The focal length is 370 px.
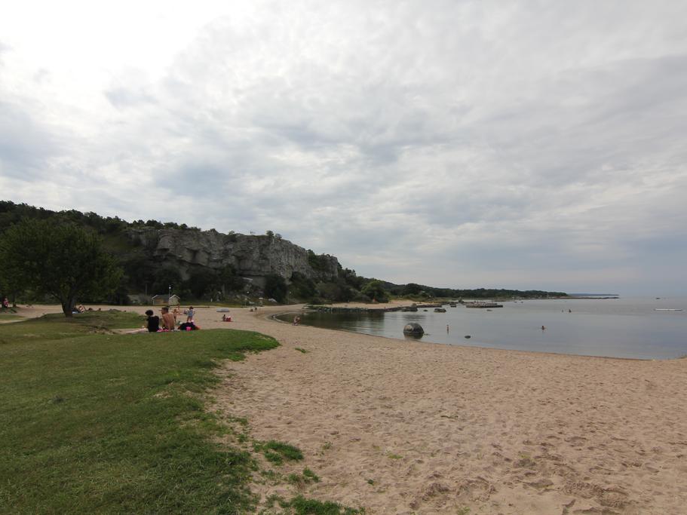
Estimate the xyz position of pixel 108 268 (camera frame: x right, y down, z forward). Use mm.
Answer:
(-19351, 933, 31167)

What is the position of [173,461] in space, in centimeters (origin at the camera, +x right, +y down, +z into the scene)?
(-247, 298, 551)

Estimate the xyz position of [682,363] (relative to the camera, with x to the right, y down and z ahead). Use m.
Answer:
(17.73, 5.56, 19.32)

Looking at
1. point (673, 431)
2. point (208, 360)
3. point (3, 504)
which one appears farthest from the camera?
point (208, 360)

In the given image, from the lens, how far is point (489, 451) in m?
7.31

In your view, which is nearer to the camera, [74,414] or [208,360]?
[74,414]

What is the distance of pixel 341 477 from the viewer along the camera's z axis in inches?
233

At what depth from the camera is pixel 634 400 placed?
11.5 metres

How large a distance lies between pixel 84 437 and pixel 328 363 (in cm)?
1033

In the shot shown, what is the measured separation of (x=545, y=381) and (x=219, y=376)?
1171 cm

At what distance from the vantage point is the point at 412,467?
6.47m

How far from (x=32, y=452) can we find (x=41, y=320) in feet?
84.7

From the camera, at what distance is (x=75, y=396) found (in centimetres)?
796

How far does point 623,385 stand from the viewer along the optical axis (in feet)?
44.7

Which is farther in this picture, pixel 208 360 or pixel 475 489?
pixel 208 360

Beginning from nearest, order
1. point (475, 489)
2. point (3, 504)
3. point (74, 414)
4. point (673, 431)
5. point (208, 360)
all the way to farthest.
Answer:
point (3, 504) < point (475, 489) < point (74, 414) < point (673, 431) < point (208, 360)

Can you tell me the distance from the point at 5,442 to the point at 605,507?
9.10 m

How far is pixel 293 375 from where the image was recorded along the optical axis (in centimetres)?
1258

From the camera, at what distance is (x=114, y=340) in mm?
15495

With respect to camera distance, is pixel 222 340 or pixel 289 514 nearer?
pixel 289 514

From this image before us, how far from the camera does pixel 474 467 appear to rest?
6.61 metres

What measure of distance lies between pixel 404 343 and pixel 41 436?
24.9 meters

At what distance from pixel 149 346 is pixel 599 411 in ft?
48.8
